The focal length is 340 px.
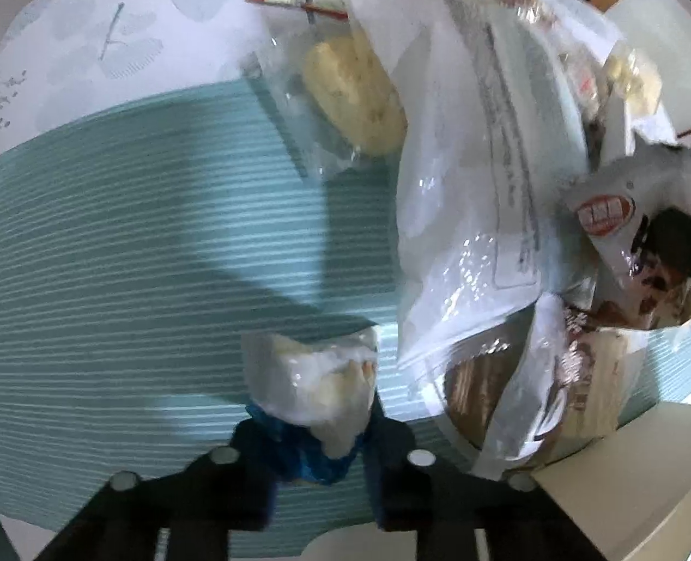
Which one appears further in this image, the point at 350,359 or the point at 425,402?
the point at 425,402

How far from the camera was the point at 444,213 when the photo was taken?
89 mm

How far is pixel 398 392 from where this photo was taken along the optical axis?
5.10 inches

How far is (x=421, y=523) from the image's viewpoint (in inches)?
2.35

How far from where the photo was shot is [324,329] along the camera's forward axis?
127mm

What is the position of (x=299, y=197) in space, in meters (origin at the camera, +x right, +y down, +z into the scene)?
(-0.018, -0.033, 0.130)

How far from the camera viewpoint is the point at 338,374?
0.285 feet

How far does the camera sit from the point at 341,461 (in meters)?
0.086

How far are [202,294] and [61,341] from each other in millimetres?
74

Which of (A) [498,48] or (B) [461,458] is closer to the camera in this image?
(A) [498,48]

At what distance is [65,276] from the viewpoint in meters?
0.110

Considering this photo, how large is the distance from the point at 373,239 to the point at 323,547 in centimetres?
12.8

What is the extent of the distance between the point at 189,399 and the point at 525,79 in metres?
0.180

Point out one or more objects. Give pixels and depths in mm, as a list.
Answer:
- pale yellow cake (352, 98): 120 mm
- small blue-and-white snack packet (313, 392): 83 mm

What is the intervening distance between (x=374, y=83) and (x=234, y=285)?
0.312ft

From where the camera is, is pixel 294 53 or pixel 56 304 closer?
pixel 56 304

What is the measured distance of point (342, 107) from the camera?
0.125m

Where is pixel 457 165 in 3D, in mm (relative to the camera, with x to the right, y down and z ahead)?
(32, -33, 87)
